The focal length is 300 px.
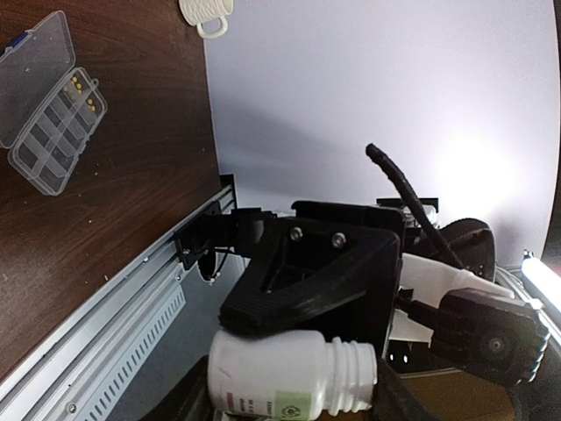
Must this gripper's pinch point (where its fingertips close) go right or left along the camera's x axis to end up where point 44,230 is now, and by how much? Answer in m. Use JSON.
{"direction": "left", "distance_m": 0.229}

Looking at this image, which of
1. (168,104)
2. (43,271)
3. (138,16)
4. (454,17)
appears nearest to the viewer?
(43,271)

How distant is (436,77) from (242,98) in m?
0.469

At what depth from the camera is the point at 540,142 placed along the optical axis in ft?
1.904

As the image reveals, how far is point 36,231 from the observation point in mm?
201

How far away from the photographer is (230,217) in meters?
0.528

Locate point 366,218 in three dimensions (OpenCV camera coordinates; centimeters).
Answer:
(4.0, 0.0, 14.7)

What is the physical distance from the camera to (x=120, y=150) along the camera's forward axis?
32.8 cm

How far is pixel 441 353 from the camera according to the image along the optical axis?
0.380 feet

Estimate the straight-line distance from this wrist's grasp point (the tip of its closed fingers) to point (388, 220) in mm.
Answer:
88

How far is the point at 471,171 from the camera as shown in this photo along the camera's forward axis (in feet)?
2.111

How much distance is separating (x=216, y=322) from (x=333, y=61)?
636mm

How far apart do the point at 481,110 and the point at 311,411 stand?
77.0 cm

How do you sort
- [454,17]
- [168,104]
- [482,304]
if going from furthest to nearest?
[454,17] > [168,104] > [482,304]

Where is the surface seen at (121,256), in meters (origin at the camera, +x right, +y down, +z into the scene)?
(-0.208, 0.046, 0.327)

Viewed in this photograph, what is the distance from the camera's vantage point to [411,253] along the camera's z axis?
199mm

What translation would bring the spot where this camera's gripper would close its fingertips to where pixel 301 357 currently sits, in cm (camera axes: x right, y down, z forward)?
(0.3, -1.4, -1.5)

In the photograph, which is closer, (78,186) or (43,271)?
(43,271)

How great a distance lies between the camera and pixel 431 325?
12.8cm

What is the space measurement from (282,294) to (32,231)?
0.251m

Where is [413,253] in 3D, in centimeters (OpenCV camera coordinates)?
(9.0, 2.4, 19.8)

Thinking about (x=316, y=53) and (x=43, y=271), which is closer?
(x=43, y=271)

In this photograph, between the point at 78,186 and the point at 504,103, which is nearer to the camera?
the point at 78,186

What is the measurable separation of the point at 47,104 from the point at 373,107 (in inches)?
24.61

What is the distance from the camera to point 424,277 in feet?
0.476

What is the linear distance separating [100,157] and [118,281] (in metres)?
0.150

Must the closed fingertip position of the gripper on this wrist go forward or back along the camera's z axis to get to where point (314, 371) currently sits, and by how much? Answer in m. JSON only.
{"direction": "back", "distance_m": 0.017}
